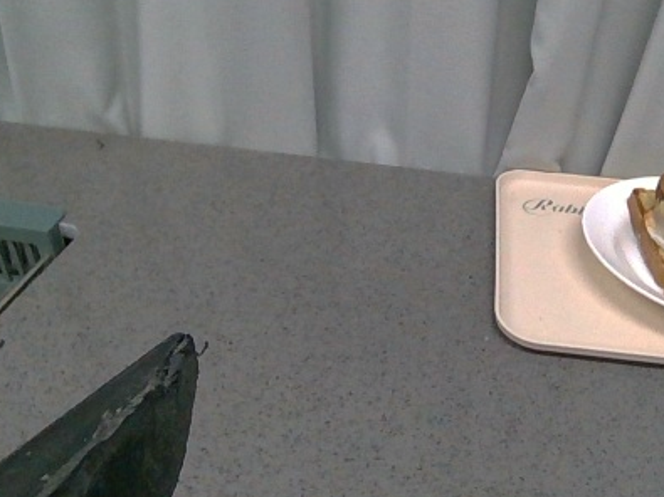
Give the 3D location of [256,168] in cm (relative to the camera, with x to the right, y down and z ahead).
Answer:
(-7.8, -8.4, 72.0)

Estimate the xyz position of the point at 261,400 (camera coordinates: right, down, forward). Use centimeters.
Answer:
(-4.6, 10.0, 45.2)

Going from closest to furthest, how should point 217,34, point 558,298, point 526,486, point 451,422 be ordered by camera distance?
point 526,486
point 451,422
point 558,298
point 217,34

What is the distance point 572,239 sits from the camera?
60.0 centimetres

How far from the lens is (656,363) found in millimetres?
464

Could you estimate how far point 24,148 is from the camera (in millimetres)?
757

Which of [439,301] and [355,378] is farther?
[439,301]

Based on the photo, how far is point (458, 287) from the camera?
0.548m

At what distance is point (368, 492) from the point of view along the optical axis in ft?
1.282

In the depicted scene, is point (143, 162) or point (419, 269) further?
point (143, 162)

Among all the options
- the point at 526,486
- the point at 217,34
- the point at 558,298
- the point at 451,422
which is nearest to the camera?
the point at 526,486

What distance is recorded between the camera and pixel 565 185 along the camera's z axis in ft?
2.195

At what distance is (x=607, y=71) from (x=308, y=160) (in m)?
0.323

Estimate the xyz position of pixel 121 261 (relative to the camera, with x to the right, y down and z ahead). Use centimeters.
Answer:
(-17.5, 1.0, 58.7)

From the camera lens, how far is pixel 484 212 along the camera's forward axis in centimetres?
64.8

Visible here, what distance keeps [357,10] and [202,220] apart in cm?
24.8

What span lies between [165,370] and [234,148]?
68.7 centimetres

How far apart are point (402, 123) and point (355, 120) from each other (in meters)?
0.050

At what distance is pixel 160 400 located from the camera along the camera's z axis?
0.290 feet

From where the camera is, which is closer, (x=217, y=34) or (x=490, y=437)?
(x=490, y=437)

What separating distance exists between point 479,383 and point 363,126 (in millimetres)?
344

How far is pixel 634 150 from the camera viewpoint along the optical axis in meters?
0.643
